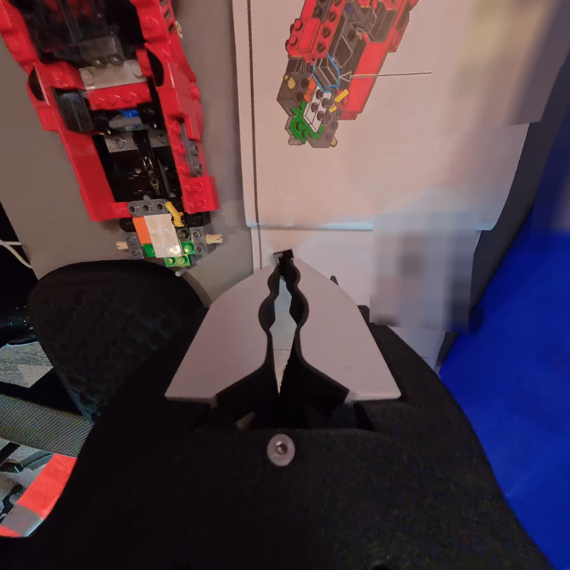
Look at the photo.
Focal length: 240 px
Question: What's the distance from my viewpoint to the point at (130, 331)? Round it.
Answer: Approximately 6 in.

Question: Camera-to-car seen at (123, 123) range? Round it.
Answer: Approximately 4 in.

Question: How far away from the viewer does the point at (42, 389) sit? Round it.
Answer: Approximately 12 in.

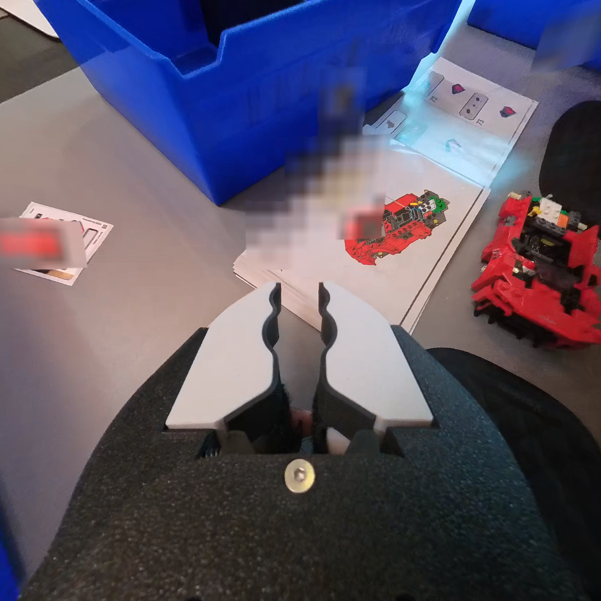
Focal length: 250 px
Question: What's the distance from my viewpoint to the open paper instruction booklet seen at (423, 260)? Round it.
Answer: Approximately 8 in.

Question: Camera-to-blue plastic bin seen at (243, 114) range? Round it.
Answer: Approximately 6 in.

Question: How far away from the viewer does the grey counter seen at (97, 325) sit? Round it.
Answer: Approximately 6 in.

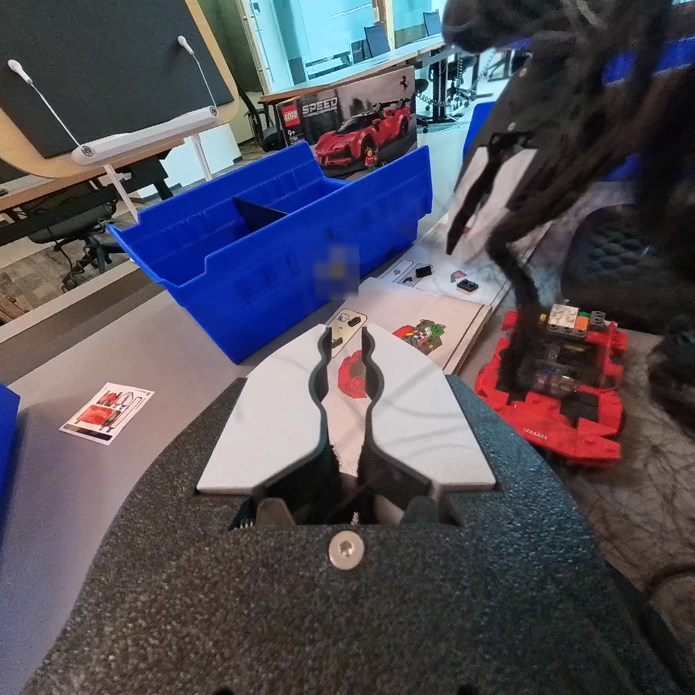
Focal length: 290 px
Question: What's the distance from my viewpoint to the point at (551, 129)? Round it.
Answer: Approximately 8 in.

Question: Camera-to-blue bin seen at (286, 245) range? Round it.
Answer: Approximately 9 in.

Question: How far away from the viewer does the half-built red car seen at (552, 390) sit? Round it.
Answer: Approximately 6 in.

